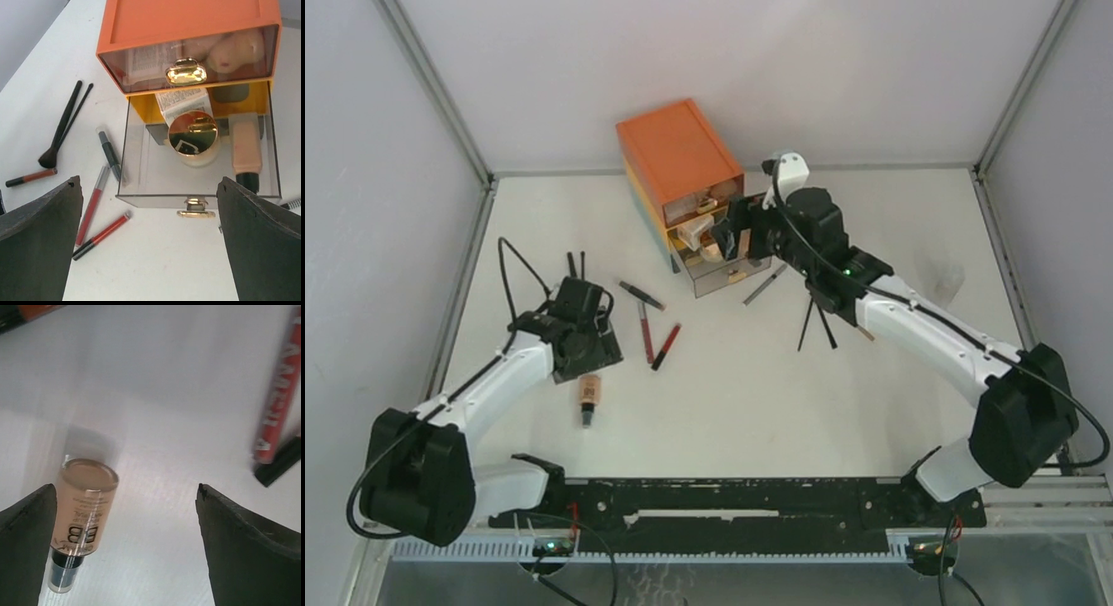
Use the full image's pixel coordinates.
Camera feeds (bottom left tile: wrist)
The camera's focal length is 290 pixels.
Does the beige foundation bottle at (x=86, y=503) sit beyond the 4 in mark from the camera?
yes
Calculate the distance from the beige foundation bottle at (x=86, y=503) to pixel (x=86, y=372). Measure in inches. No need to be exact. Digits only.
3
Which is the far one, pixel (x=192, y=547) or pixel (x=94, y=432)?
pixel (x=192, y=547)
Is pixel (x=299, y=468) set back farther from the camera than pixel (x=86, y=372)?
yes
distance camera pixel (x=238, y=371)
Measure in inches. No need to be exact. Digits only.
7
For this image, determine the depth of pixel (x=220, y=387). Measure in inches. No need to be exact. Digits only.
7
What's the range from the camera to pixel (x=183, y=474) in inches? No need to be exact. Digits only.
8
